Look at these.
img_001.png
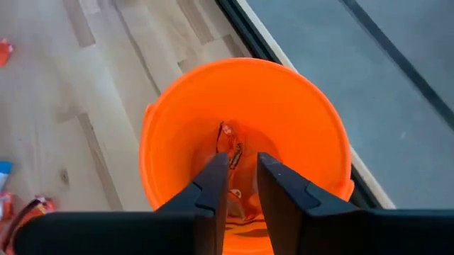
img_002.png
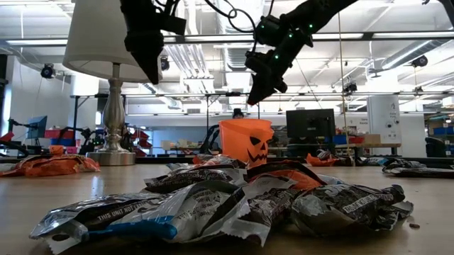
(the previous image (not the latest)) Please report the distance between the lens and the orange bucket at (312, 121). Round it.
~7 inches

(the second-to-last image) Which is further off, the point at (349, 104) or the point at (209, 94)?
The point at (349, 104)

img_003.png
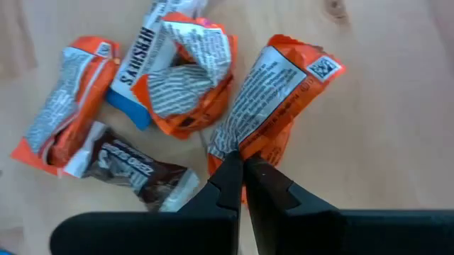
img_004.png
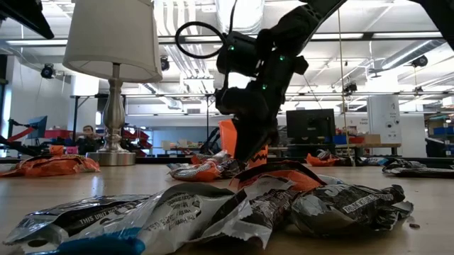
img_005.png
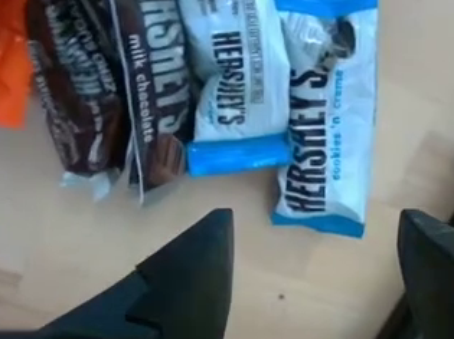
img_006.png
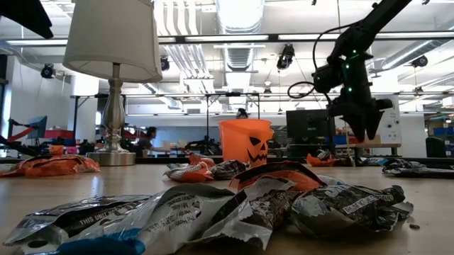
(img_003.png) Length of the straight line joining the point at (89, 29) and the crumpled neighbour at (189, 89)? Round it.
~3 inches

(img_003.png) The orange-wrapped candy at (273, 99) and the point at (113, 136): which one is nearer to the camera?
The orange-wrapped candy at (273, 99)

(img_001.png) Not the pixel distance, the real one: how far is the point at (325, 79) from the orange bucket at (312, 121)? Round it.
~48 inches

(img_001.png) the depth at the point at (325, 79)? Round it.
~51 inches

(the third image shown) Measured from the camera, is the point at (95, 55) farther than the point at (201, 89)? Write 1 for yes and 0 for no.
1

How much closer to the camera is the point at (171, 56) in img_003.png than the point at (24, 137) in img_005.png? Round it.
2 inches

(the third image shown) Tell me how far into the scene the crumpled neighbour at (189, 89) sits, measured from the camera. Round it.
~4 inches

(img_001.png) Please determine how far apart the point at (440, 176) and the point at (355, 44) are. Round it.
~32 inches

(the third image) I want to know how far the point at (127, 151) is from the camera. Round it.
~4 inches

